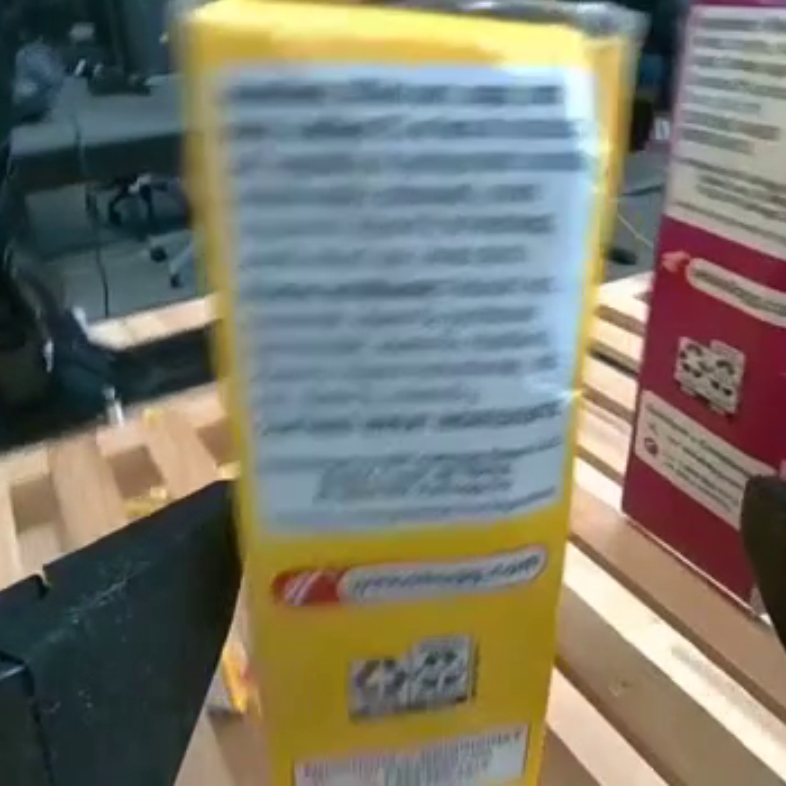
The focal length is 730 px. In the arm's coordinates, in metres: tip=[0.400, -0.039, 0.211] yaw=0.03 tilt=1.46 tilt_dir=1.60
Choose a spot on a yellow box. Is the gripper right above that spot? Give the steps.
Yellow box: at (400, 315)
Spot straight below the gripper: (498, 751)
Offset right in the picture ≈ -0.013 m
Offset up in the picture ≈ -0.019 m (as if seen from straight overhead; perspective puts the point's pixel above the landing spot)
Picture right, in the arm's axes = (cos(yaw), sin(yaw)) = (cos(0.03), sin(0.03)) = (1.000, 0.030)
Picture up, in the arm's axes = (-sin(yaw), cos(yaw)) = (-0.030, 1.000)
Move = offset right × picture right + offset up × picture up = -0.013 × (1.000, 0.030) + (-0.019) × (-0.030, 1.000) = (-0.012, -0.019) m
Target = tip + move = (0.400, -0.039) + (-0.012, -0.019) = (0.388, -0.058) m
Length of the move = √((-0.012)² + (-0.019)²) = 0.022 m
Lined up (within 0.02 m)? 0.022 ≥ 0.02, so no
